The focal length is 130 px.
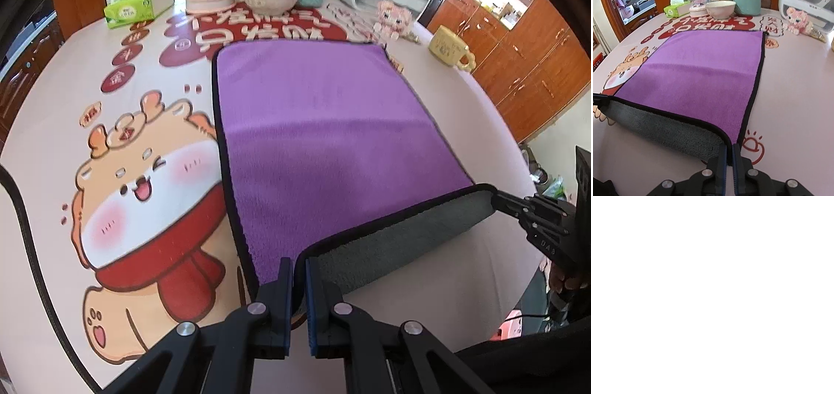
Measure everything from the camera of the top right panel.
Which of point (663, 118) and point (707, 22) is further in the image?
point (707, 22)

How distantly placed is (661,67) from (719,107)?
0.17 metres

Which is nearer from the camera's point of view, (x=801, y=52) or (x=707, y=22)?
(x=801, y=52)

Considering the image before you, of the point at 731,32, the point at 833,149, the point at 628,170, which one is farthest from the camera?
the point at 731,32

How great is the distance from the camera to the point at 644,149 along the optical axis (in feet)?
0.55

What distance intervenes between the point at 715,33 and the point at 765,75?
0.20 metres

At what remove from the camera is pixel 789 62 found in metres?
0.23

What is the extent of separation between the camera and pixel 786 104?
0.18m

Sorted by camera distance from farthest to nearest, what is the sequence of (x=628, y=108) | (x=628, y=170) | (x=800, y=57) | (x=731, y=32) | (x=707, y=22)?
(x=707, y=22)
(x=731, y=32)
(x=800, y=57)
(x=628, y=108)
(x=628, y=170)

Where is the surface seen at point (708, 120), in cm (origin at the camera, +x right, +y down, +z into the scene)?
(-0.7, 3.2, 17.8)

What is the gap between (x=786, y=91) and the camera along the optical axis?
0.19 metres

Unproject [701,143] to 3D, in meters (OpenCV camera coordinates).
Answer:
(-0.014, 0.047, 0.129)

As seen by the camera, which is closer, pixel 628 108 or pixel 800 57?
pixel 628 108

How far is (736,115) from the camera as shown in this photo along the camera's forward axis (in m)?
0.18

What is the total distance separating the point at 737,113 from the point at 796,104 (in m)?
0.10

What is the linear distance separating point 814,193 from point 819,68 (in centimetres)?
26.2

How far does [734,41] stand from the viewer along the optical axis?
293 mm

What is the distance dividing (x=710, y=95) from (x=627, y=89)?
0.21 m

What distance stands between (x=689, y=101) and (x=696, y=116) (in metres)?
0.03

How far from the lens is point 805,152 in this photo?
13.0 centimetres

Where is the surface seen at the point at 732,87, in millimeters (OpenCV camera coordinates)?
(31, -17, 207)

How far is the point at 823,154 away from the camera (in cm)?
11.9

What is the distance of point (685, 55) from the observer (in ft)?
0.93
